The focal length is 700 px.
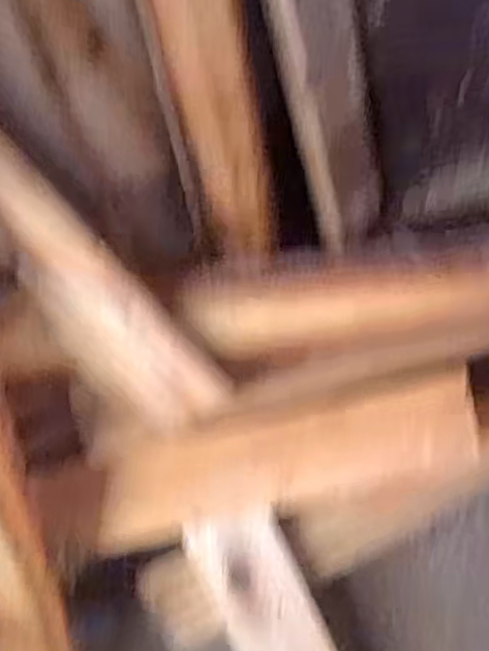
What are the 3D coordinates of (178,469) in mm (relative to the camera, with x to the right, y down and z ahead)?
(-45, 98, 456)

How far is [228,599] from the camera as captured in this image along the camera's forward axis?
1.533ft

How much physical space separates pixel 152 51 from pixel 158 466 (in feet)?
0.812

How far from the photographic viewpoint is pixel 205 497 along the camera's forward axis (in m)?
0.461

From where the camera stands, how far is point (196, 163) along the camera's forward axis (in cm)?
44.6

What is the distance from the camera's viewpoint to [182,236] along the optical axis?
47.7 centimetres

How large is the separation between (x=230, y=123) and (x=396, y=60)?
18.0cm

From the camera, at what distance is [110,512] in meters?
0.450

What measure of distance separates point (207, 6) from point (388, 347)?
0.747 feet

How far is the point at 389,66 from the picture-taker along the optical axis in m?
0.549

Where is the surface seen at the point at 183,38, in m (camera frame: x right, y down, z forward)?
(-0.036, -0.152, 0.405)

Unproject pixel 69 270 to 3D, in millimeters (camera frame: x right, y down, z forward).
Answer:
(-97, -28, 382)

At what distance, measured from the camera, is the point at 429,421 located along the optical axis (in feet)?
1.604

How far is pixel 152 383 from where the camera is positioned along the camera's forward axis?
41.9 cm

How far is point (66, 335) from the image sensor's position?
400mm
